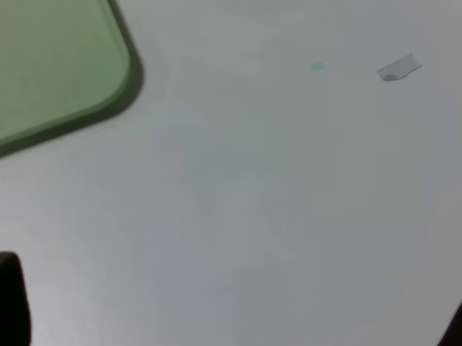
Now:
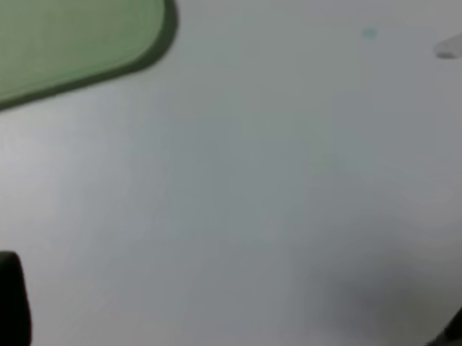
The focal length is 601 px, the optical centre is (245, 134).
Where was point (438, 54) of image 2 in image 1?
[381, 77]
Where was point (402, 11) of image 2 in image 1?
[342, 47]
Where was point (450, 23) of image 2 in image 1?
[387, 52]
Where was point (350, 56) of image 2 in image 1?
[302, 86]
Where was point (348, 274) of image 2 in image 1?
[330, 284]
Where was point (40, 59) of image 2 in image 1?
[18, 117]
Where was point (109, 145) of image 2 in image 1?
[83, 185]
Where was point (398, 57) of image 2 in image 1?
[345, 83]
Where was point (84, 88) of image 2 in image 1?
[59, 139]
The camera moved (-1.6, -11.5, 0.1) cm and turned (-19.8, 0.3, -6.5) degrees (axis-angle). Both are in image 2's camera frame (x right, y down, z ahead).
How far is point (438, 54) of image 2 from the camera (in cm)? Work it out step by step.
In image 1: (381, 77)
Lens distortion: small
Without the rotation = (381, 77) rotated by (19.8, -0.3, 6.5) degrees = (409, -130)
Shift in y = -130 - 54 = -184 px
Pixels from centre = -130 - 134 = -264 px
Depth = (focal length * move down - pixels from centre * move ahead) / shift = (601 * (-11.5) - (-264) * 0.1) / (-184) = (-6911.5 - (-26.4)) / (-184) = -6885.1 / (-184) = 37.4 cm
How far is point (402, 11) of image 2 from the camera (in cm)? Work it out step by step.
In image 1: (342, 47)
Lens distortion: small
Without the rotation = (342, 47) rotated by (19.8, -0.3, 6.5) degrees = (373, -172)
Shift in y = -172 - 11 = -183 px
Pixels from centre = -172 - 134 = -306 px
Depth = (focal length * move down - pixels from centre * move ahead) / shift = (601 * (-11.5) - (-306) * 0.1) / (-183) = (-6911.5 - (-30.6)) / (-183) = -6880.9 / (-183) = 37.6 cm
